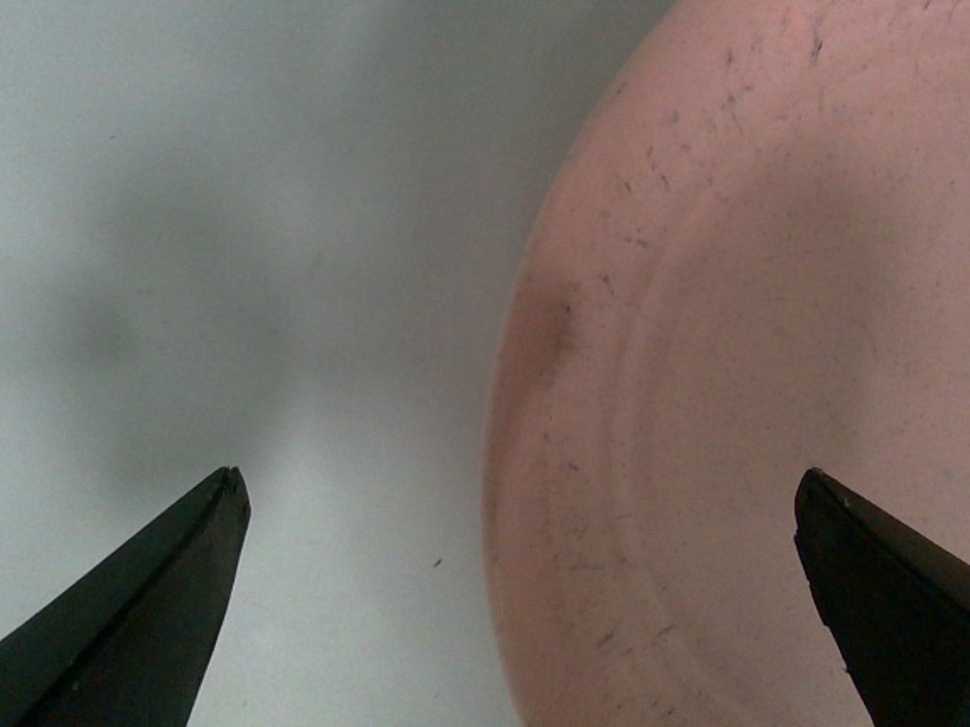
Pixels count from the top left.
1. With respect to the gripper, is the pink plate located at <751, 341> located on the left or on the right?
right
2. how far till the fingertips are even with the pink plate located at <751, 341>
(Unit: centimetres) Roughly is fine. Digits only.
4
